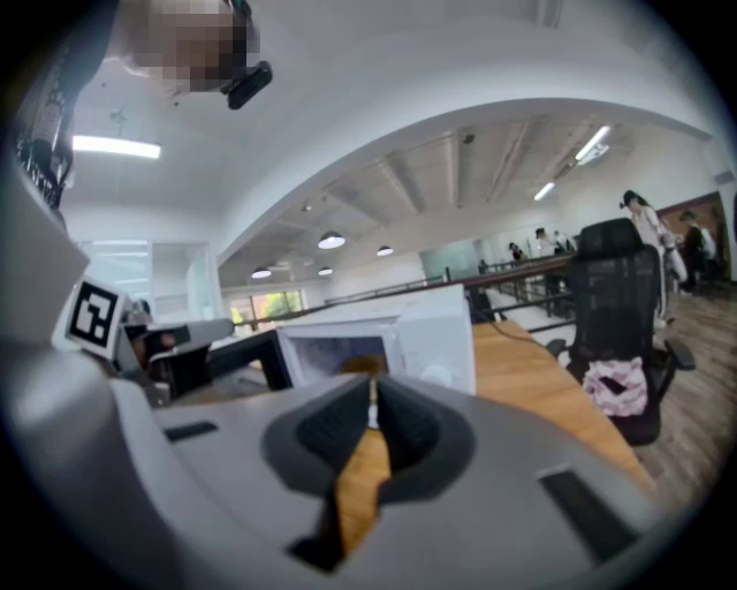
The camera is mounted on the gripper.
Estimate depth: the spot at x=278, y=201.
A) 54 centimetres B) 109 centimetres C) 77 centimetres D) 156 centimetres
D
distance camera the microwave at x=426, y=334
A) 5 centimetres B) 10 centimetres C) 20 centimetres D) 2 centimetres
C
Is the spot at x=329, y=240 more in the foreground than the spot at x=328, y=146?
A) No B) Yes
A
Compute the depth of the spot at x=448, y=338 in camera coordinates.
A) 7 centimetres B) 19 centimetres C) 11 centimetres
B
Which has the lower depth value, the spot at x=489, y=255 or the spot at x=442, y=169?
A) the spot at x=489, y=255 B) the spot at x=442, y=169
B
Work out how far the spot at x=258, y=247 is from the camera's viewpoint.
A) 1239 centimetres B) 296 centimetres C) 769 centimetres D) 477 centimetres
D
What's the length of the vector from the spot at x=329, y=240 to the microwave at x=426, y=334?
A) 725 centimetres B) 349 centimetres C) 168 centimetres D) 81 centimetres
B
